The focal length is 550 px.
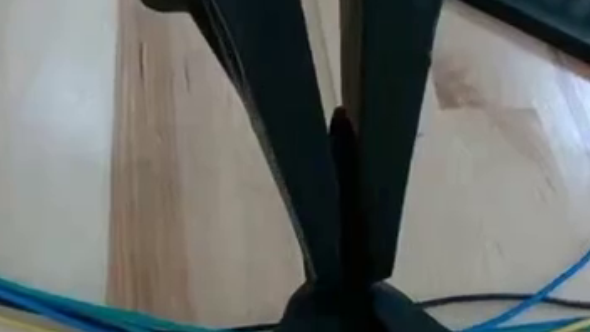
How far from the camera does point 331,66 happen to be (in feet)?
0.816

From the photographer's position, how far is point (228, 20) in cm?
8.5

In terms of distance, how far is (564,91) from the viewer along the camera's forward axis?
0.252m

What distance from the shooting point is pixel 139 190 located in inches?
8.02

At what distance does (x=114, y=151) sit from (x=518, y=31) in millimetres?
198

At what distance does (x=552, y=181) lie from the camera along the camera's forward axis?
0.224 m

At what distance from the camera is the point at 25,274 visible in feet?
0.599

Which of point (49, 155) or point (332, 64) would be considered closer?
point (49, 155)

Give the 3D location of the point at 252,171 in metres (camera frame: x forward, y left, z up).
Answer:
(0.213, 0.016, -0.003)

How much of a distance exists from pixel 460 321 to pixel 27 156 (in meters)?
0.170

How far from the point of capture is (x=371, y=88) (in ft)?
0.277

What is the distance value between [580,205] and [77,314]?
19.6cm

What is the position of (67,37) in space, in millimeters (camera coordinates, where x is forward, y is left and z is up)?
(240, 96, 54)

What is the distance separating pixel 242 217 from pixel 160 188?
0.033m

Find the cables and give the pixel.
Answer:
[29, 306]

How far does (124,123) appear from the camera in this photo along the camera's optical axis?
0.720 ft

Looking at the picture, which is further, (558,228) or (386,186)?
(558,228)
